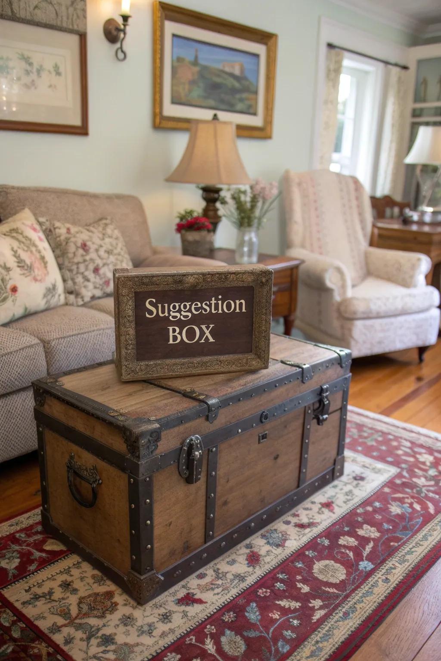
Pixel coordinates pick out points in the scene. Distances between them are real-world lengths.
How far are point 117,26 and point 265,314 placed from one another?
1825 mm

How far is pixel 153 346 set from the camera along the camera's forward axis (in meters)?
1.50

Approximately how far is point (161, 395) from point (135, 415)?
0.13 meters

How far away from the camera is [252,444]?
62.6 inches

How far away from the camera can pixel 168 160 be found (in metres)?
3.07

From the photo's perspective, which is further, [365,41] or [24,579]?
[365,41]

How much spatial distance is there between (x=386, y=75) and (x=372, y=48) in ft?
1.05

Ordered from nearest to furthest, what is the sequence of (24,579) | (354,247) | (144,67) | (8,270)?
1. (24,579)
2. (8,270)
3. (144,67)
4. (354,247)

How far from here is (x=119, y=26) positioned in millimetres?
2619

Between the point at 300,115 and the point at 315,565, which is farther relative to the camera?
the point at 300,115

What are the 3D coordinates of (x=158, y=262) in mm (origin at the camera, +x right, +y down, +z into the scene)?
(-298, -329, 2688)

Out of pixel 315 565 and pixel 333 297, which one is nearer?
pixel 315 565

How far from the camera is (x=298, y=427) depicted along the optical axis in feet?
5.77

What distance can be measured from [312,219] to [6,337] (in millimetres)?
2232

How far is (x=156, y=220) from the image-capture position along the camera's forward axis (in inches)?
122

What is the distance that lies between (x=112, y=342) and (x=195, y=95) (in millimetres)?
1691

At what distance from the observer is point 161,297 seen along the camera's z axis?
1.48 meters

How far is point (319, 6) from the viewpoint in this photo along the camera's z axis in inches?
145

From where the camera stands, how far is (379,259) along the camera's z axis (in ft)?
11.6

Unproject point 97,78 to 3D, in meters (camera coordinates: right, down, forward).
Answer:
(-0.59, -1.20, 2.66)

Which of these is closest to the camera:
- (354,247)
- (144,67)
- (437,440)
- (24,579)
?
(24,579)

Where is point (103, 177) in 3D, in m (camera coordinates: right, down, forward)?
(-0.59, -0.77, 2.81)

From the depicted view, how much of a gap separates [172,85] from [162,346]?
197 cm
